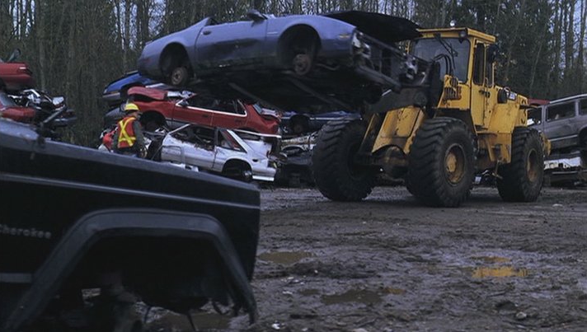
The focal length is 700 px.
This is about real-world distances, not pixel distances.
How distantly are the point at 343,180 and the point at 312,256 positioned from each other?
16.2 ft

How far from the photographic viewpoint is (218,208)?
321cm

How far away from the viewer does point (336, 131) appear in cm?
1167

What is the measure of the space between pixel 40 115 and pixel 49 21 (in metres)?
16.5

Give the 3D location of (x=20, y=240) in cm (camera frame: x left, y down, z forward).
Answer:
(98, 27, 250)

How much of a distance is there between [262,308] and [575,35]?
102 ft

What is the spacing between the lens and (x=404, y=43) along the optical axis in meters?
11.2

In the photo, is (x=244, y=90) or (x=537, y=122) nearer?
(x=244, y=90)

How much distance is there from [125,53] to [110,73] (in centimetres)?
97

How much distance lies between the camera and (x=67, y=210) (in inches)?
102

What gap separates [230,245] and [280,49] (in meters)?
5.22

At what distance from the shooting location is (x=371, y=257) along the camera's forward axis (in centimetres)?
682

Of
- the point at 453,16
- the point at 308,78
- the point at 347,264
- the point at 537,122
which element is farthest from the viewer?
the point at 453,16

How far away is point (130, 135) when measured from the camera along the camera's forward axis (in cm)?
1095

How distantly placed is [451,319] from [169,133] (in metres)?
10.7

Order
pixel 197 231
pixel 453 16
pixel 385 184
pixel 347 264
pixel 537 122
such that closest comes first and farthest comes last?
pixel 197 231 < pixel 347 264 < pixel 385 184 < pixel 537 122 < pixel 453 16

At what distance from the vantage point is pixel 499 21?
2989 cm

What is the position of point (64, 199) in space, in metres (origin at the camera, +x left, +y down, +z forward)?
(0.84, 0.12, 2.57)

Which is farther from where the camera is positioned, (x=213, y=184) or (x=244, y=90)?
(x=244, y=90)

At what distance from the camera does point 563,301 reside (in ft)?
16.8

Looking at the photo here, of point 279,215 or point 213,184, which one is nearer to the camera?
point 213,184

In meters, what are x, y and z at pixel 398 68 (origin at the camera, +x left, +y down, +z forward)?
(-1.45, -1.34, 9.63)

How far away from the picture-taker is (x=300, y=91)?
9.70 metres
